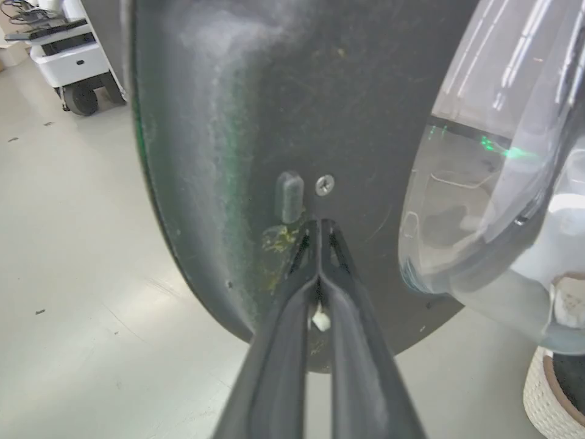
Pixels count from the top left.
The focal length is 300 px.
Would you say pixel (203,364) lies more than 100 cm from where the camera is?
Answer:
no
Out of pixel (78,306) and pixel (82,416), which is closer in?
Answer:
pixel (82,416)
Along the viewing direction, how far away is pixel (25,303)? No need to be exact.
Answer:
roughly 81 cm
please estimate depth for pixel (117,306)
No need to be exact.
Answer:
roughly 78 cm
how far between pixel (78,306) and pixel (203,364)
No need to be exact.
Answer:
roughly 40 cm
